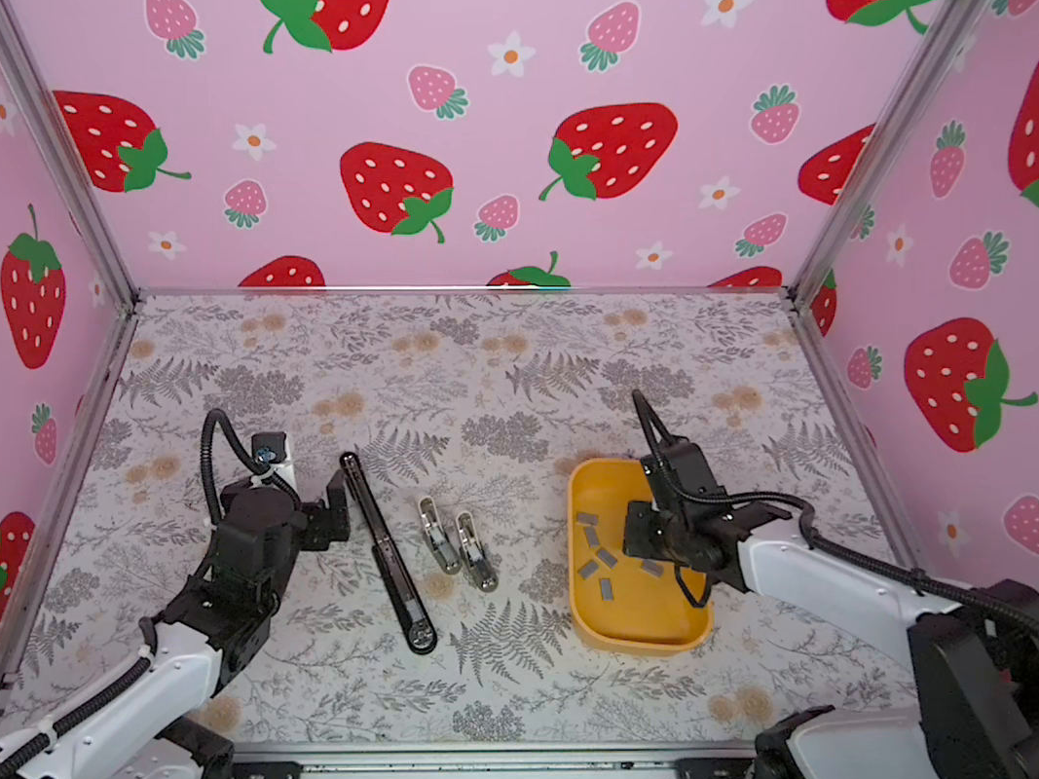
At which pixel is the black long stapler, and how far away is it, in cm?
(421, 637), 85.1 cm
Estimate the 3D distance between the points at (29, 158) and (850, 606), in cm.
110.1
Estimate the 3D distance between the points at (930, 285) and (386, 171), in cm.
75.9
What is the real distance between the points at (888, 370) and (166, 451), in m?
1.078
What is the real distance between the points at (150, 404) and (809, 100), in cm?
106.5
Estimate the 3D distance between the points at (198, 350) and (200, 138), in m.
0.331
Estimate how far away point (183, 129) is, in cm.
104.0
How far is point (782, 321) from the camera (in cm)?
120.4
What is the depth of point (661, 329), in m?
1.193
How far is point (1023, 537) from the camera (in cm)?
81.0
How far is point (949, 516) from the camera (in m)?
0.926
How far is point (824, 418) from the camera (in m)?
1.085
